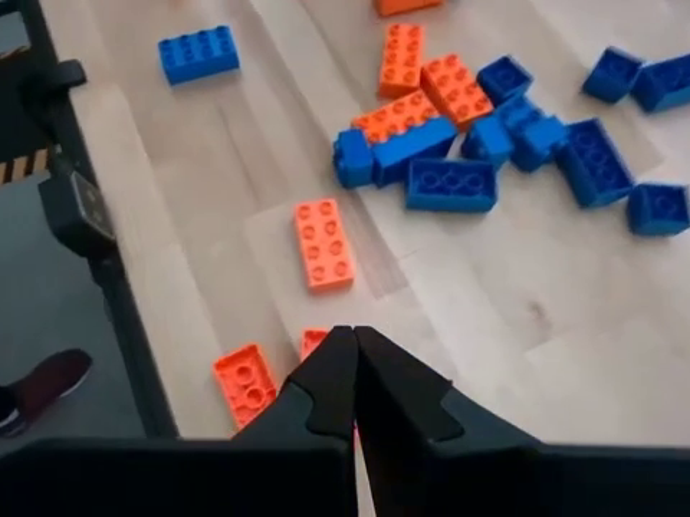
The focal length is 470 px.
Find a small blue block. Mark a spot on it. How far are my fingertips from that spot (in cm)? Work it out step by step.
Where the fingertips would meet: pixel (358, 339), depth ≈ 10.9 cm
Small blue block: pixel (660, 214), depth ≈ 33.1 cm
Forward = object depth - fingertip depth = 33.1 - 10.9 = 22.2 cm
Right of the fingertips ≈ 23.7 cm
Down from the fingertips ≈ -5.1 cm
Straight-line distance = √(forward² + right² + down²) = √(22.2² + 23.7² + (-5.1)²) = 32.9 cm
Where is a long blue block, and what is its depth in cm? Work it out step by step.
Pixel: (682, 79)
Edge pixels: (676, 57), (689, 103)
Size in pixels = √((689 - 676)² + (103 - 57)²) = 48 px
Actual size ≈ 3.9 cm
Distance from the camera = focal length · actual size / size in pixels = 470 · 3.9 / 48 = 38.2 cm
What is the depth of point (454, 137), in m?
0.347
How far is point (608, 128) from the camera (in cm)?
37.8
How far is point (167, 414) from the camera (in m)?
0.310
